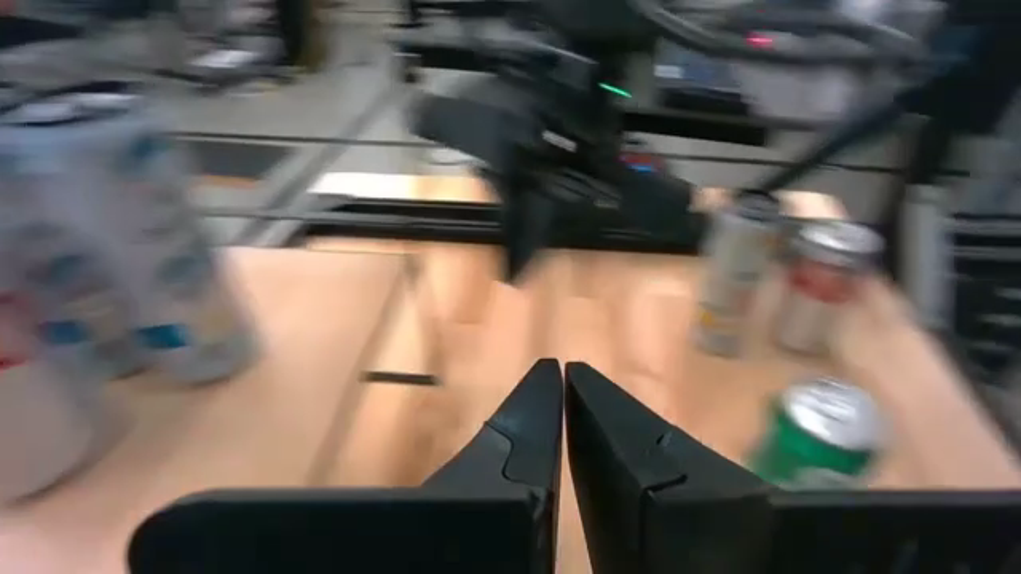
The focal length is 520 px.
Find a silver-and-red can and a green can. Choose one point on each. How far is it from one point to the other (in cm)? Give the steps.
Silver-and-red can: pixel (838, 247), depth: about 45.0 cm
Green can: pixel (820, 447), depth: about 30.0 cm
Offset in the image plane: about 16.6 cm
Depth offset = 45.0 - 30.0 = 15.0 cm
Total distance = sqrt(offset in the image plane^2 + depth offset^2) = sqrt(16.6^2 + 15.0^2) = 22.4 cm
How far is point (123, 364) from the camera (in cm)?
29.7
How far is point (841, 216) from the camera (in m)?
0.700
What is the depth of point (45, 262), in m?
0.250
